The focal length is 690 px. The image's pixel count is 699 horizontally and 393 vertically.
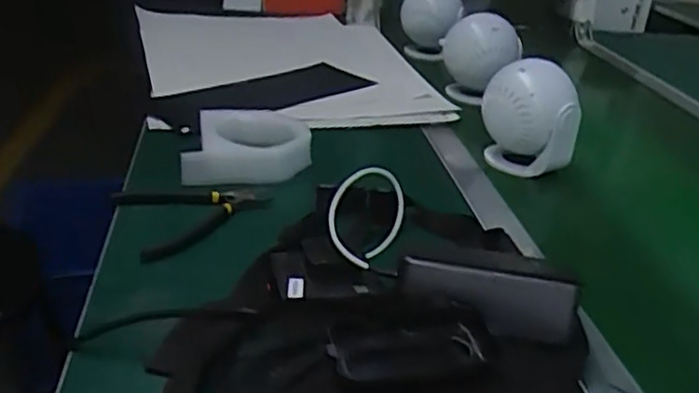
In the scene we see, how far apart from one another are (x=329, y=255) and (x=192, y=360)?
122mm

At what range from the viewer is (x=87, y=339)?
18.52 inches

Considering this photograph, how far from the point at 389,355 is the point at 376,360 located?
0.41 inches

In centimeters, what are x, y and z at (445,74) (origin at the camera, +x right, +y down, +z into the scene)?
(16.7, -21.4, 121.2)

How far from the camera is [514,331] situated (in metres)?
0.483

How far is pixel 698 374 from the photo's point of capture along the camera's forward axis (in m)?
1.953

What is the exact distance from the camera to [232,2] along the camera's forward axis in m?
1.618

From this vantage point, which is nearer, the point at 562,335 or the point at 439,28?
the point at 562,335

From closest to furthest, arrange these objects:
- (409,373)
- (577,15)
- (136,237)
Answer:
(409,373) < (136,237) < (577,15)

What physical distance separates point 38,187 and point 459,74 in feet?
2.058

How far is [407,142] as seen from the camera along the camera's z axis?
852 millimetres

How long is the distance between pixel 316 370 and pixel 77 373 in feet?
0.509

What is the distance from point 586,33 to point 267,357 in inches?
48.07

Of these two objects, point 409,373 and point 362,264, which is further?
point 362,264

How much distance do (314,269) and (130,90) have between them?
21.40 inches

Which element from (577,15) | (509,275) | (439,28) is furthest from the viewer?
(577,15)

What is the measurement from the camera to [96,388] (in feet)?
1.454

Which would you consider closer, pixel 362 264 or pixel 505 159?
pixel 362 264

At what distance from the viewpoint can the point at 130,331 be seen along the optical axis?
18.90 inches

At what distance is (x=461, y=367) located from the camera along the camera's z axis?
1.436 ft

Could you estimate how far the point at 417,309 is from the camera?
47.6cm

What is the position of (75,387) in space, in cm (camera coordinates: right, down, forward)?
(-17.4, 12.2, 44.2)

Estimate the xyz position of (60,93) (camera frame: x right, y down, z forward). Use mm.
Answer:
(-428, -152, 1025)
